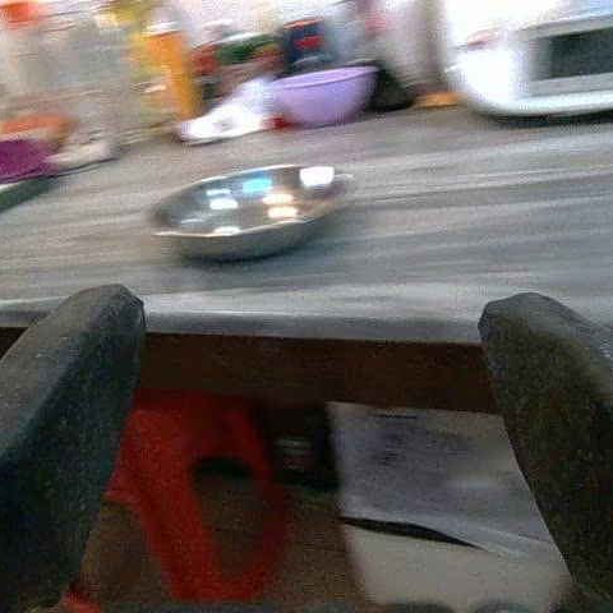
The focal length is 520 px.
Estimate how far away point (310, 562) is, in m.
0.924
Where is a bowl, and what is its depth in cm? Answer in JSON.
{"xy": [259, 211], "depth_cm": 41.2}
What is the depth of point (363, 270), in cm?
32.0
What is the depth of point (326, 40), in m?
0.819
